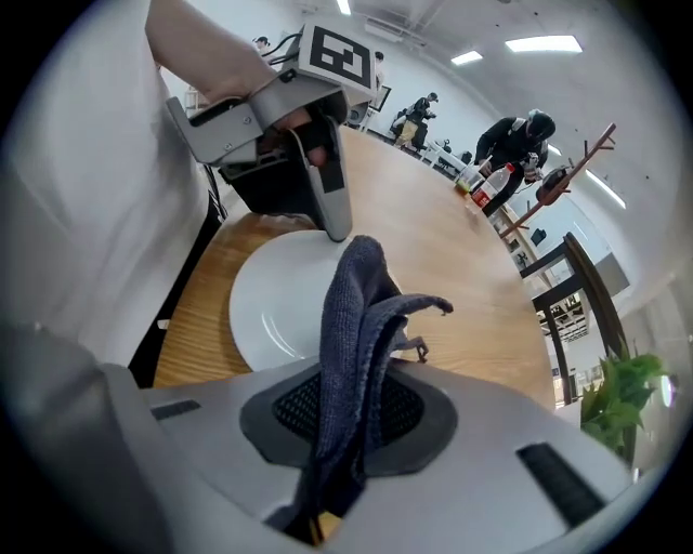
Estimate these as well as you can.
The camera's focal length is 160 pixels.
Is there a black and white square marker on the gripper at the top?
Yes, there is.
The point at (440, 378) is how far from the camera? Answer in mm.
65
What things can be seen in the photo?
There is a white plate, a dark blue cloth, grippers, bottles, a wooden table, a coat stand, a green plant and some people.
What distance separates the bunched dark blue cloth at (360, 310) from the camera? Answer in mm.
87
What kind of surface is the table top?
Light brown wood grain
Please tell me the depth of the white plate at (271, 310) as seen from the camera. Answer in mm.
118
